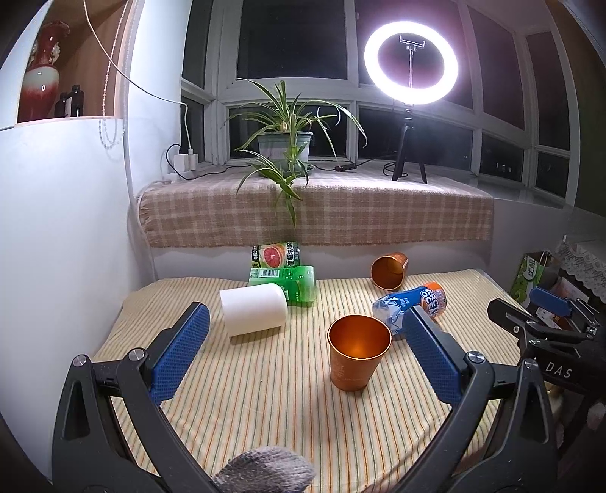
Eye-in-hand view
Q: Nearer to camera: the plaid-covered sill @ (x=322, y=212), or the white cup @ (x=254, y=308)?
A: The white cup.
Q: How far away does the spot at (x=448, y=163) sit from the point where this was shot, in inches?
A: 48.2 in.
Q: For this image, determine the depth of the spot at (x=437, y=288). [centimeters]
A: 34.4 cm.
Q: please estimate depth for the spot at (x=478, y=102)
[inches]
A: 40.4 in.
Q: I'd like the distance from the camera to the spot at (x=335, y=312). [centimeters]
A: 39.4 cm.
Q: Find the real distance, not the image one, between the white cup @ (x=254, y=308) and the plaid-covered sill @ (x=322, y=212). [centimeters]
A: 25.1 cm.
